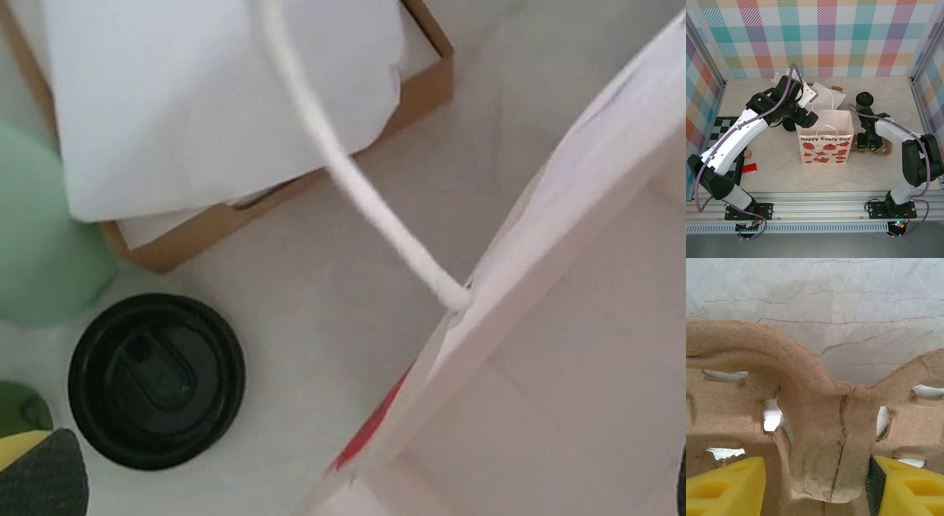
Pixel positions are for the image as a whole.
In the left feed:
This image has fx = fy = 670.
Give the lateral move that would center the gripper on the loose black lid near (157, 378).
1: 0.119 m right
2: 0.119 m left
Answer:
2
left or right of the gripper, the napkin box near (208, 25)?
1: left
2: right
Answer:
1
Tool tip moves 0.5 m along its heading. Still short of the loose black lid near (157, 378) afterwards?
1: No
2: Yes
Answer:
1
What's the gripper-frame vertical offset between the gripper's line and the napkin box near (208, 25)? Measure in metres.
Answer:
0.003 m up.
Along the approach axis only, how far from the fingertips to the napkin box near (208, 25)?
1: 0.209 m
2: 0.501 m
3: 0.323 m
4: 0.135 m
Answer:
3
